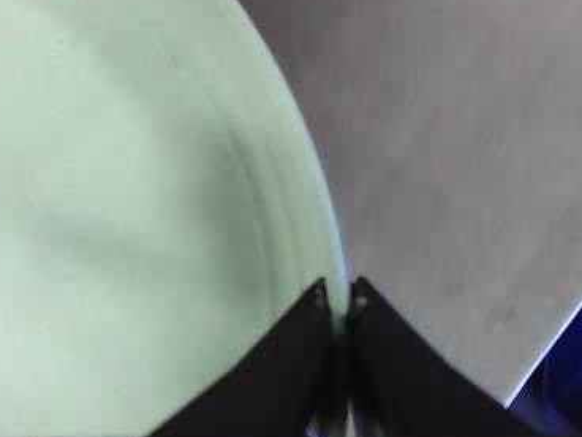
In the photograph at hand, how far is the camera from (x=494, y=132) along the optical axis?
0.348 m

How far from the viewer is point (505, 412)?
0.086 metres

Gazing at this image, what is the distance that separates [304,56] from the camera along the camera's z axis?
38.0 centimetres

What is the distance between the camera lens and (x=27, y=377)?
19.2cm

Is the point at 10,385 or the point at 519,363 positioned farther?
the point at 519,363

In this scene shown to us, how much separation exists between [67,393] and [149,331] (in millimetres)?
28

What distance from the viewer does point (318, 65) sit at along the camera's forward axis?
0.378 metres

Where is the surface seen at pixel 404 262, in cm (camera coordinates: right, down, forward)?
(5.8, 2.2, 36.6)

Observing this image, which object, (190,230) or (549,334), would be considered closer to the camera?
(190,230)

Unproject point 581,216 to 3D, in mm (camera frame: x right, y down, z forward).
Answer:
(139, -1, 336)

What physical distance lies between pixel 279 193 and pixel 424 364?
6.9 cm

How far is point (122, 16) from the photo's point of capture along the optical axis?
15.8 centimetres

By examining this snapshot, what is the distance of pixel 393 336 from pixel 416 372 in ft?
0.036

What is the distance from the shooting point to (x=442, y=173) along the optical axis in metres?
0.357

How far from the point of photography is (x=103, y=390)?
18.5cm

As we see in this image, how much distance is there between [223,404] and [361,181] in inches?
11.33

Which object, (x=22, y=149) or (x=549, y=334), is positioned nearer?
(x=22, y=149)

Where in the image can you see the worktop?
[535, 48]
